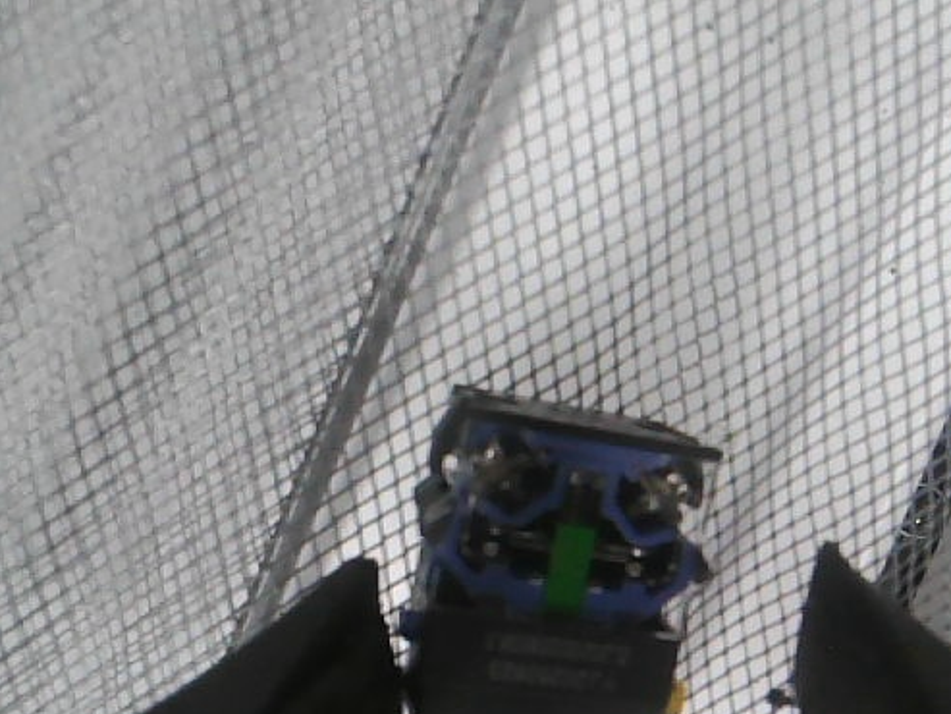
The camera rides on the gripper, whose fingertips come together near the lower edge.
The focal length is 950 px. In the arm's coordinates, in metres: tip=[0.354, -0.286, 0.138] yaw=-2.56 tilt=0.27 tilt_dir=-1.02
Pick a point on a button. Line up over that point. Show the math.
Button: pixel (566, 558)
Going straight down, the gripper lands at: (606, 685)
Gap right in the picture ≈ -0.005 m
Gap up in the picture ≈ 0.015 m
Picture right, in the arm's axes = (cos(yaw), sin(yaw)) = (cos(-2.56), sin(-2.56)) = (-0.836, -0.549)
Picture up, in the arm's axes = (-sin(yaw), cos(yaw)) = (0.549, -0.836)
Move = gap right × picture right + gap up × picture up = -0.005 × (-0.836, -0.549) + 0.015 × (0.549, -0.836) = (0.012, -0.010) m
New position = tip + move = (0.354, -0.286) + (0.012, -0.010) = (0.366, -0.296) m
Distance to move = √(0.012² + (-0.010)²) = 0.016 m
Lined up before the move (within 0.02 m)? 0.016 < 0.02, so yes
